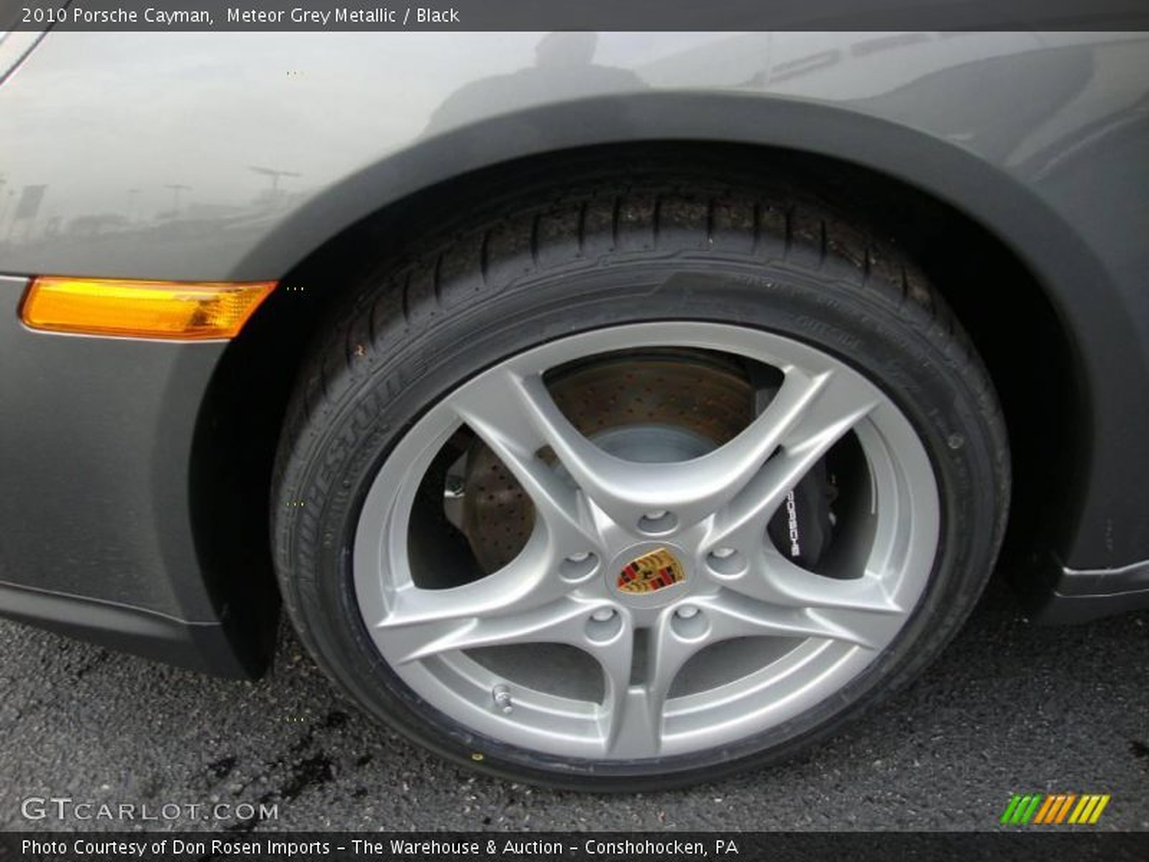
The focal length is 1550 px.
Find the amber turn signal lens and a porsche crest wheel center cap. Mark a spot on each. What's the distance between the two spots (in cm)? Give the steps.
Amber turn signal lens: at (141, 306), depth ~ 113.0 cm
Porsche crest wheel center cap: at (649, 573), depth ~ 129.2 cm
Gap in the image plane ~ 43.2 cm
Depth gap = 129.2 - 113.0 = 16.2 cm
Straight-line distance = sqrt(gap in the image plane**2 + depth gap**2) = sqrt(43.2**2 + 16.2**2) = 46.1 cm
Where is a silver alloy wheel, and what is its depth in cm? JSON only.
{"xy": [645, 520], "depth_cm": 126.0}
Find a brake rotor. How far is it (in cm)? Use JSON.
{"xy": [598, 417], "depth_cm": 133.0}
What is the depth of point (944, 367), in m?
1.198
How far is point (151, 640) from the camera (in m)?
1.298
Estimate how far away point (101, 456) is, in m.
1.189
